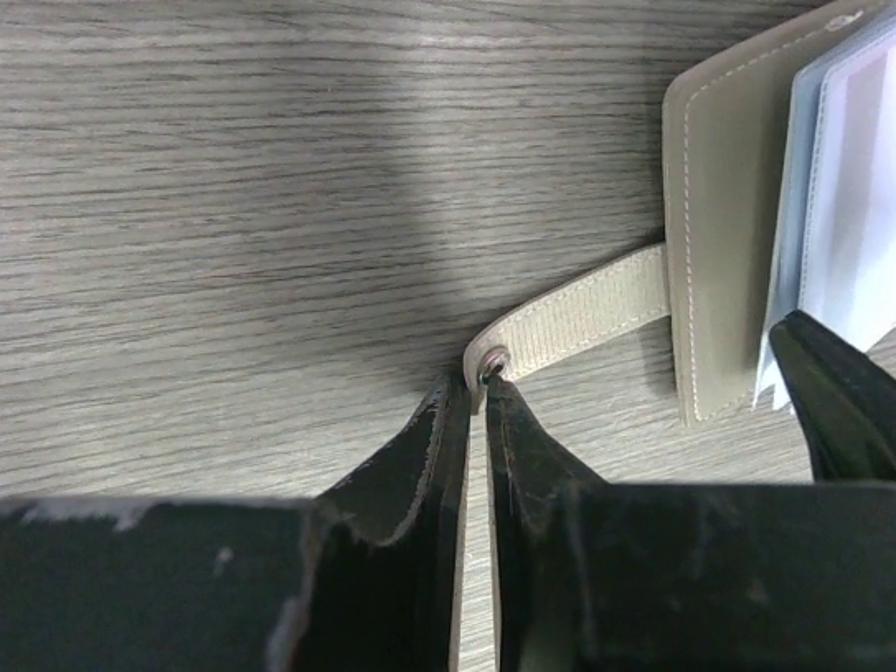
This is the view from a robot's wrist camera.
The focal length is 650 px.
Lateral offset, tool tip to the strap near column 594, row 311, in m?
Right: 0.029 m

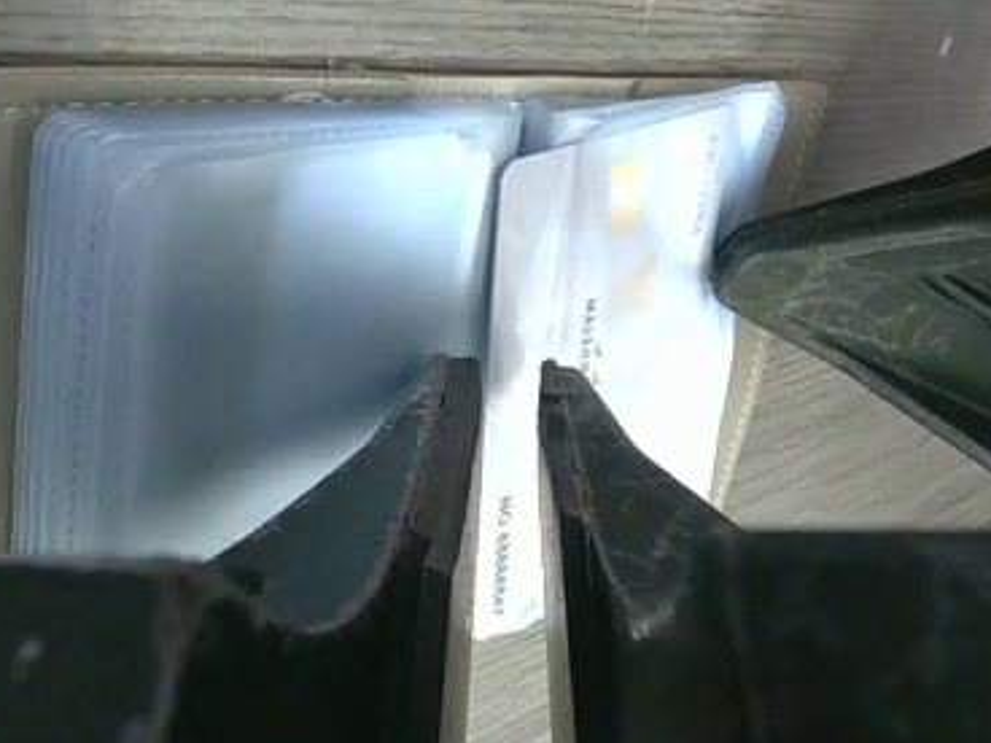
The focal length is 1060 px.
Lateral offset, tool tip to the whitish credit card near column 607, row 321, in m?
Right: 0.016 m

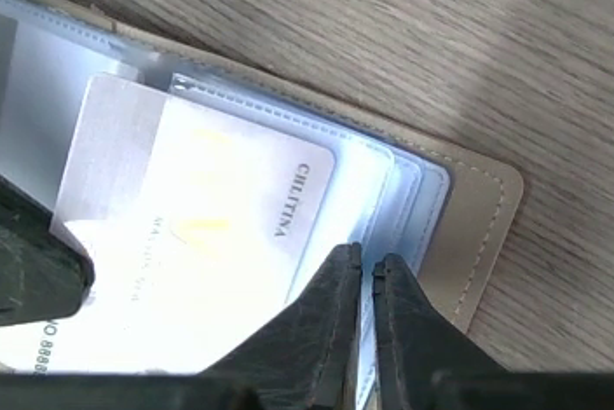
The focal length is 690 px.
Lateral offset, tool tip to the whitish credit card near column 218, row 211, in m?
Left: 0.033 m

